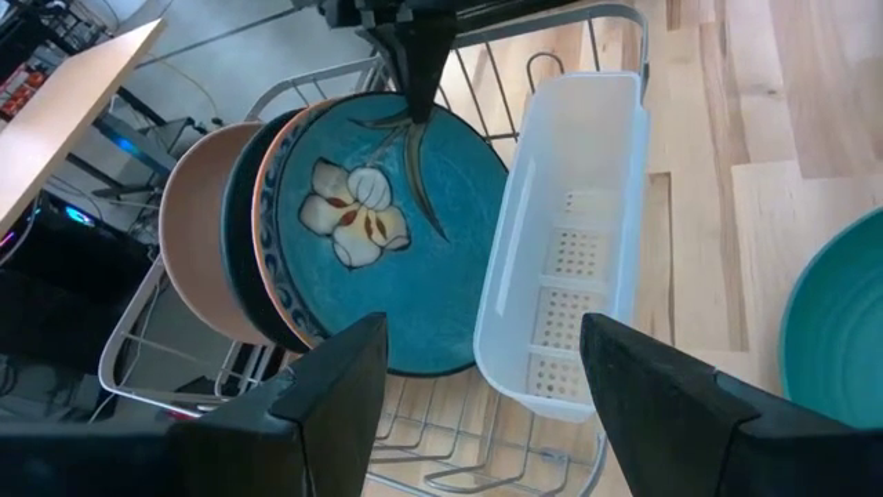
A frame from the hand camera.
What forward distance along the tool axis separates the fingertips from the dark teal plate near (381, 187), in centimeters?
23.8 centimeters
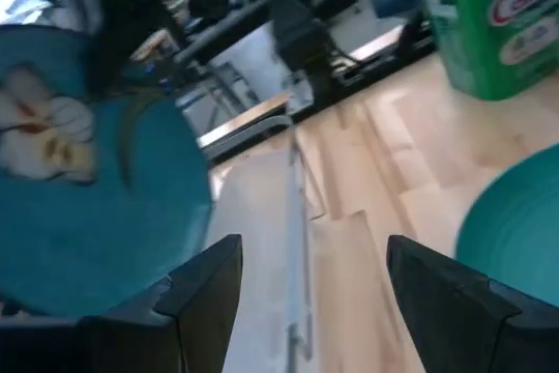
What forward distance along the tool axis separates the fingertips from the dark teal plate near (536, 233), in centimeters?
14.7 centimeters
